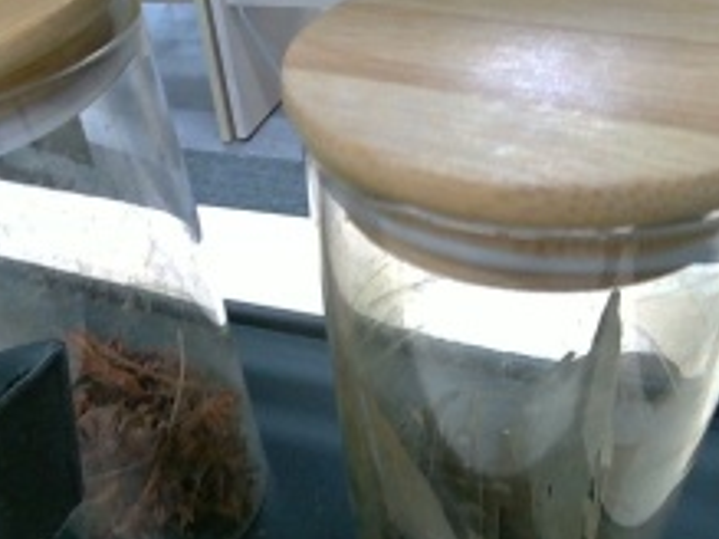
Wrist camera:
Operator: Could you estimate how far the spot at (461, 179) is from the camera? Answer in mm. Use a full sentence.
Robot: From the lens, the spot at (461, 179) is about 72 millimetres away.
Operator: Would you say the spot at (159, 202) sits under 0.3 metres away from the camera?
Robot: yes
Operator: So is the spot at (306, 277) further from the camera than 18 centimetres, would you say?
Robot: yes
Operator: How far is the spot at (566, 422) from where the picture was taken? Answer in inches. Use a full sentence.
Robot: Along the camera's viewing axis, the spot at (566, 422) is 3.9 inches out.
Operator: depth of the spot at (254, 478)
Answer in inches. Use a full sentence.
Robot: From the viewpoint of this photo, the spot at (254, 478) is 8.5 inches away.
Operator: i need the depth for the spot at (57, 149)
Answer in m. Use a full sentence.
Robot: The distance between the lens and the spot at (57, 149) is 0.125 metres.
